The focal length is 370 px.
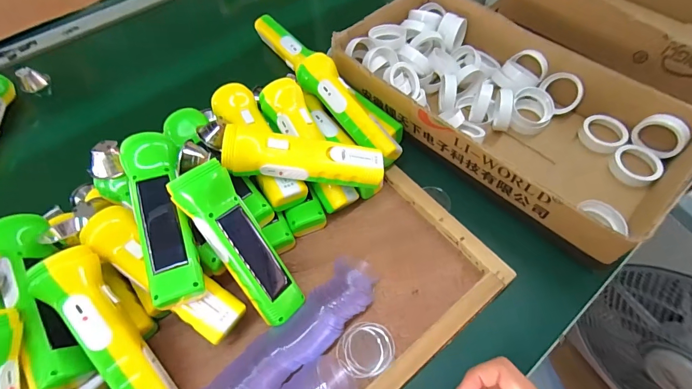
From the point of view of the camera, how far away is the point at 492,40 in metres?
0.550

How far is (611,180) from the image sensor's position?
46.7cm

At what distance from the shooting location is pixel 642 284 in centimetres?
52.8

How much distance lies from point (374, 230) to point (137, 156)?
255mm

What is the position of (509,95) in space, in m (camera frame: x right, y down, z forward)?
(0.207, -0.126, 0.464)

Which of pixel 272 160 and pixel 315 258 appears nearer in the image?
pixel 272 160

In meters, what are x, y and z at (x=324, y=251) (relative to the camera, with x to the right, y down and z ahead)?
(-0.024, 0.065, 0.417)

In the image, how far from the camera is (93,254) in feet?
1.076

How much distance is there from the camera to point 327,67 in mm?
460

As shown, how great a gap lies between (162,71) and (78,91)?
0.161 metres

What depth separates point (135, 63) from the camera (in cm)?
73.0

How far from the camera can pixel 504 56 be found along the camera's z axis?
0.550 meters

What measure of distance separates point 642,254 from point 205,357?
22.72 inches

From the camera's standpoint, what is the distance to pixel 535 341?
40.1 cm

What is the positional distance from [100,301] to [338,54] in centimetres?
37.8

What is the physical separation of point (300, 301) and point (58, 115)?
0.583 meters

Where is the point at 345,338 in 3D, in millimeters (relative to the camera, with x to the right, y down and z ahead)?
(0, 143, 362)

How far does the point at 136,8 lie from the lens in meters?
0.716

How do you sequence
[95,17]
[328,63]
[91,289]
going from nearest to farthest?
[91,289], [328,63], [95,17]

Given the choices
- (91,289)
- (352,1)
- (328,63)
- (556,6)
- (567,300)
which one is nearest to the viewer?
(91,289)

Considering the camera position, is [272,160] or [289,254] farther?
[289,254]

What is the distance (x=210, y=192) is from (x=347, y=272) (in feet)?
0.492

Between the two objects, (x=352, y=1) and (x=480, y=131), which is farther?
(x=352, y=1)
